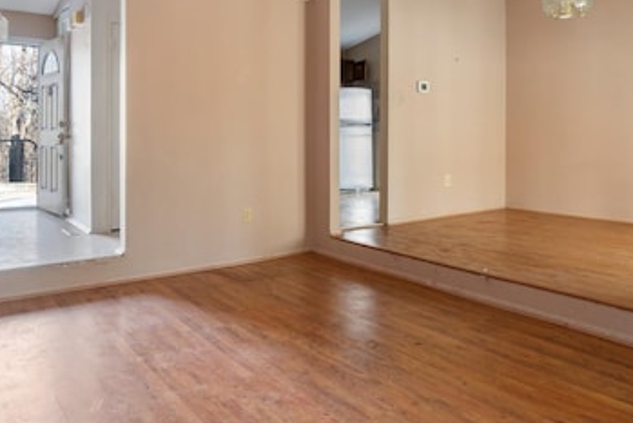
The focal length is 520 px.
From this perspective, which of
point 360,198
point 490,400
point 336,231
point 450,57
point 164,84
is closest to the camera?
point 490,400

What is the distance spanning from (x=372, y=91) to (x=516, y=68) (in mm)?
2765

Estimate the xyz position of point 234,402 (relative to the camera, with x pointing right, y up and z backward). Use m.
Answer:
(-0.34, -0.75, -2.16)

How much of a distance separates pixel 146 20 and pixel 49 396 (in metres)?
2.54

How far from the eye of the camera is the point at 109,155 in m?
4.63

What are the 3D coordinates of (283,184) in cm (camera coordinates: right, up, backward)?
(-30, 25, -453)

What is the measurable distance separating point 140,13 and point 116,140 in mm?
1528

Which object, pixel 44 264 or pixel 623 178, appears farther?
pixel 623 178

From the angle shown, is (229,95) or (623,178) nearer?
(229,95)

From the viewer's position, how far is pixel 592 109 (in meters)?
5.76

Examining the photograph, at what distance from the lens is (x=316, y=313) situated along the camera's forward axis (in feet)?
10.6

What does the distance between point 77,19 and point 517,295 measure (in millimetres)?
4574

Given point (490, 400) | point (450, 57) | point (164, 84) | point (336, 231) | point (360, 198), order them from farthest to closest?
point (360, 198) > point (450, 57) > point (336, 231) > point (164, 84) > point (490, 400)

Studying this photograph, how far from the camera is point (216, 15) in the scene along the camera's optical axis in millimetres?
3900

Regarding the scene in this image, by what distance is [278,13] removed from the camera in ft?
14.1

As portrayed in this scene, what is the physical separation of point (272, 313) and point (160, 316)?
2.17ft

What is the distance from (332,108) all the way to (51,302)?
2653 mm

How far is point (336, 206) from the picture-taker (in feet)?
15.2

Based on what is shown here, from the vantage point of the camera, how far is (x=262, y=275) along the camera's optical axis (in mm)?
4001

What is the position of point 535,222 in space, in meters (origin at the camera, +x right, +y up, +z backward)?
(2.17, -0.07, -5.54)

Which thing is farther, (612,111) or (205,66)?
(612,111)

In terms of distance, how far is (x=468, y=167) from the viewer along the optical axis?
19.7 feet

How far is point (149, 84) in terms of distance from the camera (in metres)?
3.60
